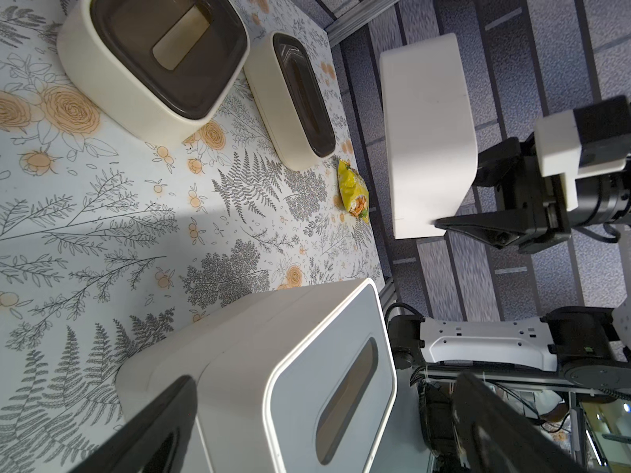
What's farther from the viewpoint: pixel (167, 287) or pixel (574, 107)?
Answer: pixel (574, 107)
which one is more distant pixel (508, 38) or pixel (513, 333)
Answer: pixel (508, 38)
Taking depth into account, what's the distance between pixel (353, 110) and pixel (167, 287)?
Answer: 0.74 meters
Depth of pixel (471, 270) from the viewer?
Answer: 0.73 meters
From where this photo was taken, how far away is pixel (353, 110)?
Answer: 0.82 meters
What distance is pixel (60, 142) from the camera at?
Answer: 0.23 meters
